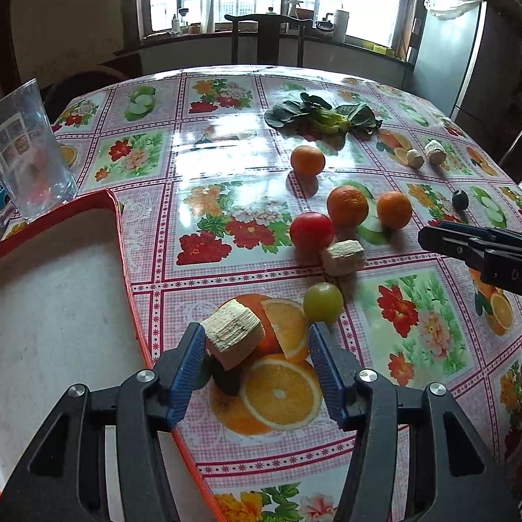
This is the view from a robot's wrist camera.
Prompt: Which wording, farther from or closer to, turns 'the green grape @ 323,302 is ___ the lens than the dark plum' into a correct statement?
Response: closer to

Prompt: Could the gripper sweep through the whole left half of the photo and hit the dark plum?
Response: no

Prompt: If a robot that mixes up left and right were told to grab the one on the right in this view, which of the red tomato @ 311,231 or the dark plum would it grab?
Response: the red tomato

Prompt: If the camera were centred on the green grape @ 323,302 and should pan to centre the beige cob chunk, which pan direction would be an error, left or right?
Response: right

